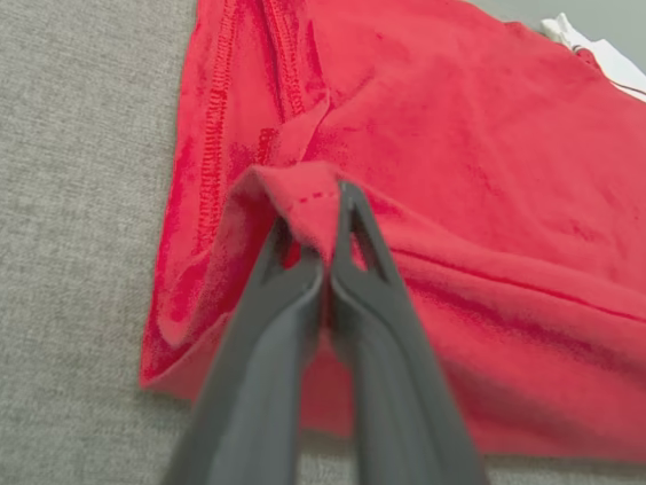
> Depth of the spot at [284, 319] from the viewer? [millimetres]
74
> What distance separates the spot at [625, 124] from the camera? [millimetres]
357
> Of the spot at [159, 37] and the spot at [22, 67], which has the smaller depth?
spot at [22, 67]
> Give me the range from the camera to the spot at [414, 267]. [millimetres]
147
> What is the distance between the camera and the spot at [268, 305]? [millimetres]
76
> What's the depth of the spot at [457, 202] in this frame? [millimetres]
233
